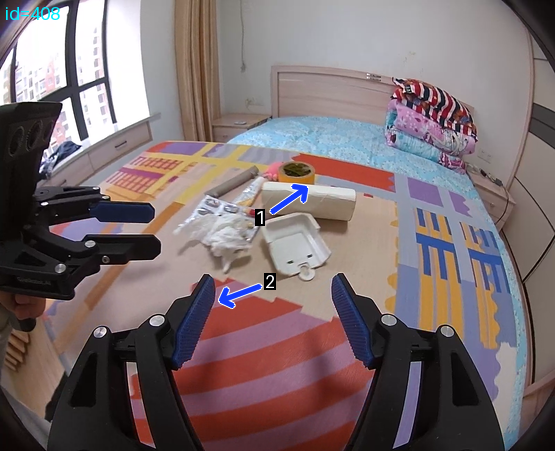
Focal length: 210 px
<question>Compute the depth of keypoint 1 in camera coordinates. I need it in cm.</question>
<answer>21.8 centimetres</answer>
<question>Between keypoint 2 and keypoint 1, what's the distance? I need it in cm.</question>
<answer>13.8 centimetres</answer>
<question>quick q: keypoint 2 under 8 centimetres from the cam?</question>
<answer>no</answer>
